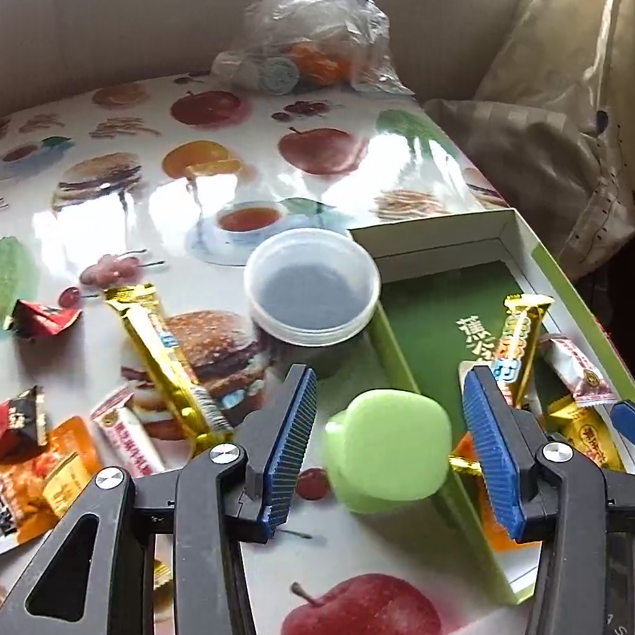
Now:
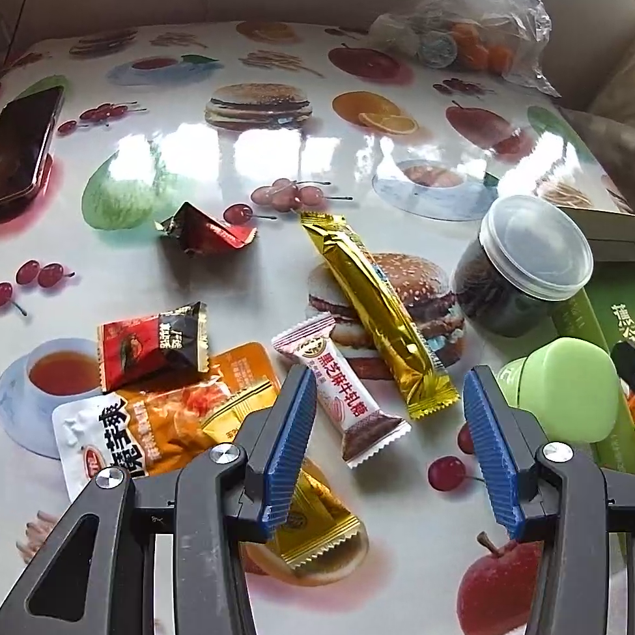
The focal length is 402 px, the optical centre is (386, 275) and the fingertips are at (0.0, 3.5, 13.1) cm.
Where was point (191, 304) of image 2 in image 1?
[30, 388]
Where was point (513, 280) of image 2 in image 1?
[275, 332]
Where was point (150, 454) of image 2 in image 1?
[17, 514]
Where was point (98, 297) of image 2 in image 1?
out of view
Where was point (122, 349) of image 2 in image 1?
out of view
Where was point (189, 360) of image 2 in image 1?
[31, 436]
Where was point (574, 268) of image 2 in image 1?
[354, 303]
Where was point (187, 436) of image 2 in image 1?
[38, 498]
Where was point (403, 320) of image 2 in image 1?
[180, 384]
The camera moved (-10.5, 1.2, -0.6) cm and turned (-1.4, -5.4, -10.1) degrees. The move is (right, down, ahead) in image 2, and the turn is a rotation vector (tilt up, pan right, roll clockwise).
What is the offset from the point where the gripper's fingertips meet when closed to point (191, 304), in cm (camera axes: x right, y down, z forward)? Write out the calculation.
Same point in image 1: (30, 388)
Lens distortion: too large to triangulate
Estimated depth ≈ 18.7 cm
Right of the camera ≈ -9.9 cm
Down from the camera ≈ 1.5 cm
From the fingertips = (right, down, depth) − fingertips = (-9.9, 1.5, 18.7) − (0.0, 3.5, 13.1) = (-9.9, -2.0, 5.6) cm
Between the fingers? no
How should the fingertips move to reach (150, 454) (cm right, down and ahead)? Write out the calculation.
Same point in image 1: (17, 514)
Lens distortion: too large to triangulate
Estimated depth ≈ 14.4 cm
Right of the camera ≈ -10.6 cm
Down from the camera ≈ 8.0 cm
From the fingertips = (right, down, depth) − fingertips = (-10.6, 8.0, 14.4) − (0.0, 3.5, 13.1) = (-10.6, 4.5, 1.3) cm
Between the fingers? no
